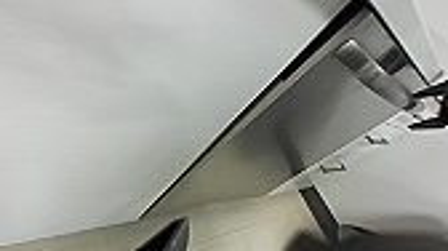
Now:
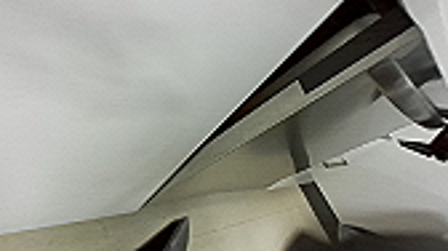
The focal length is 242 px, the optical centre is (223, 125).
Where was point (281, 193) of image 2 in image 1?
[281, 198]
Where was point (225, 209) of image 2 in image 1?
[225, 216]
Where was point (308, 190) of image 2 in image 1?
[307, 196]
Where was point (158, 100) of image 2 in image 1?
[156, 115]
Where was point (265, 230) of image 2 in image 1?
[265, 236]
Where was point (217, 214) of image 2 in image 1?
[217, 221]
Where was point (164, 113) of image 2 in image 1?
[162, 127]
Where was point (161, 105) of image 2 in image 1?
[159, 119]
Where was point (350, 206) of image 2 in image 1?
[350, 211]
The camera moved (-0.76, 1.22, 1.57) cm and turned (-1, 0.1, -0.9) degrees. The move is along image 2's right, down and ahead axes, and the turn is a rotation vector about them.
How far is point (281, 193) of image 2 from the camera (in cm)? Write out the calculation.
Same point in image 1: (281, 198)
Lens distortion: small
Corrected for the turn = (281, 198) rotated by (1, -0.1, 0.9) degrees = (279, 194)
Disparity in x = 279 − 281 = -2 px, too small to triangulate
Estimated depth ≈ 135.5 cm
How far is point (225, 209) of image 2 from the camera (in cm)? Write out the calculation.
Same point in image 1: (225, 216)
Lens distortion: small
Corrected for the turn = (225, 216) rotated by (1, -0.1, 0.9) degrees = (223, 211)
Disparity in x = 223 − 225 = -2 px, too small to triangulate
Estimated depth ≈ 104.7 cm
